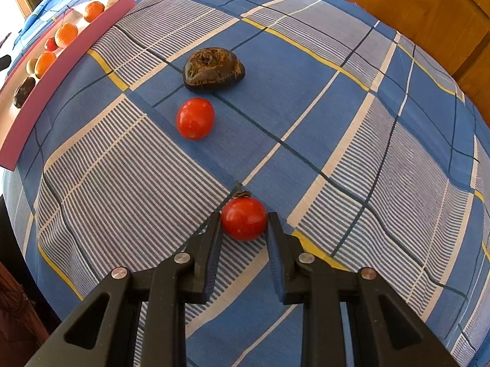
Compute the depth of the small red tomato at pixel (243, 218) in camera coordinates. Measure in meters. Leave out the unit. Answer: 0.107
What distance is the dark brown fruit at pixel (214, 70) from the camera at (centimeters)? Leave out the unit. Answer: 14.5
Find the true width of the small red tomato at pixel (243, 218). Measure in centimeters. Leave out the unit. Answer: 2.6
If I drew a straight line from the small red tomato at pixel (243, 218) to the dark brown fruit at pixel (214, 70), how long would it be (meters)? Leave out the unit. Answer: 0.108
